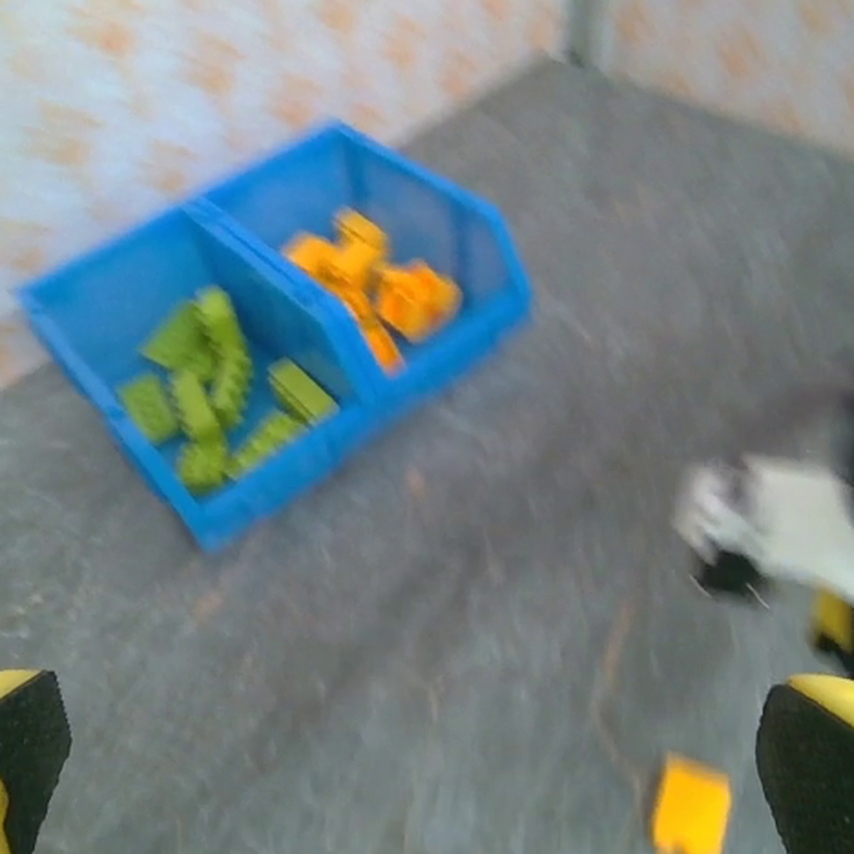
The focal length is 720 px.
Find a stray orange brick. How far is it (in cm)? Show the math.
Position in the image: (690, 822)
Edges: (655, 807), (726, 823)
Apparent size = √((726 - 655)² + (823 - 807)²) = 73 px
True size ≈ 3.5 cm
Depth = focal length × true size / apparent size = 720 × 3.5 / 73 = 34.5 cm
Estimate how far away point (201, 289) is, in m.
0.617
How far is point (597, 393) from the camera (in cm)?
55.1
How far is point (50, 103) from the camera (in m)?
0.548
